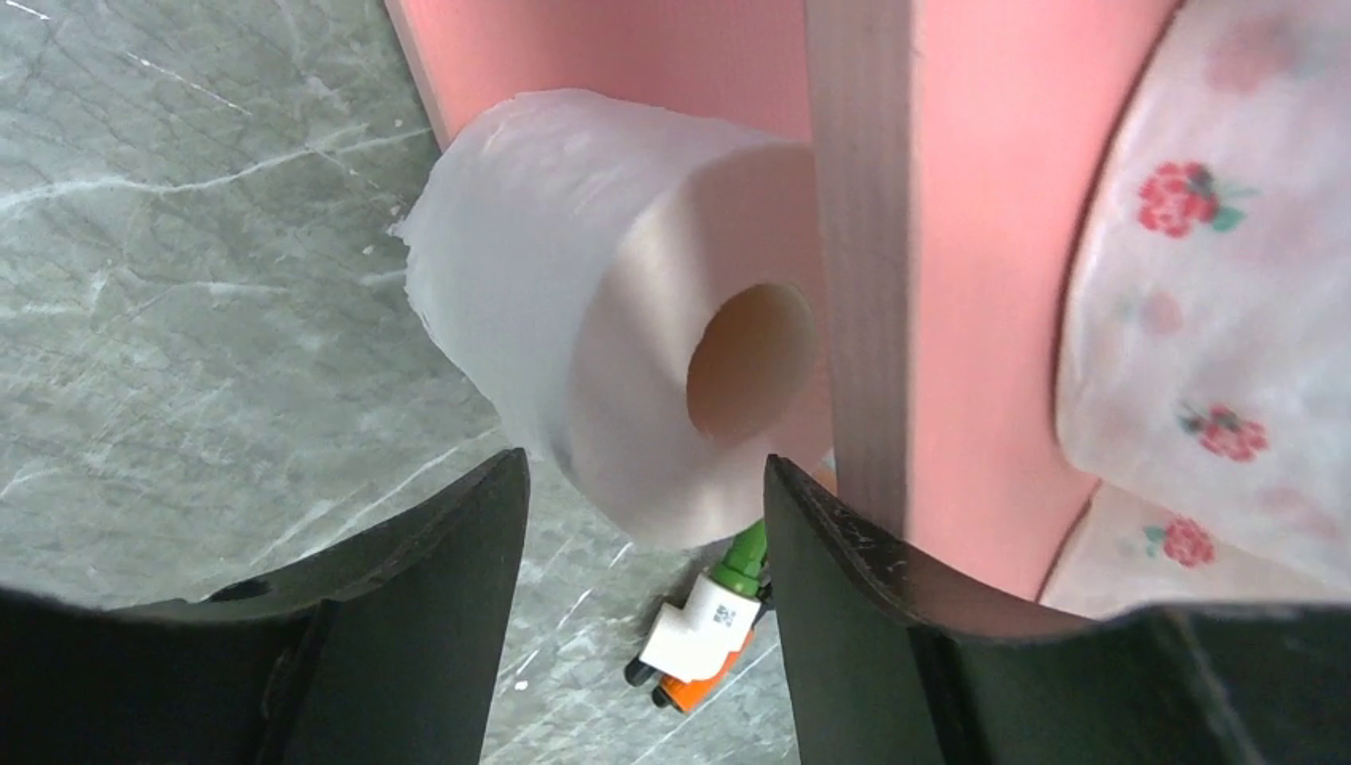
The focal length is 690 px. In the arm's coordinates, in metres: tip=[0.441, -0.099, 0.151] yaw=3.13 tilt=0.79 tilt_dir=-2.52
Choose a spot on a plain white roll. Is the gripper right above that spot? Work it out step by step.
Plain white roll: at (617, 279)
Going straight down, the gripper lands at: (630, 456)
Offset right in the picture: about -0.002 m
Offset up in the picture: about 0.041 m
Picture right, in the arm's axes = (cos(yaw), sin(yaw)) = (cos(3.13), sin(3.13)) = (-1.000, 0.012)
Picture up, in the arm's axes = (-sin(yaw), cos(yaw)) = (-0.012, -1.000)
Move = offset right * picture right + offset up * picture up = -0.002 * (-1.000, 0.012) + 0.041 * (-0.012, -1.000) = (0.002, -0.041) m
Target = tip + move = (0.441, -0.099) + (0.002, -0.041) = (0.443, -0.140) m
Distance to move = sqrt(0.002^2 + (-0.041)^2) = 0.041 m
Lined up (within 0.02 m)? 0.041 >= 0.02, so no
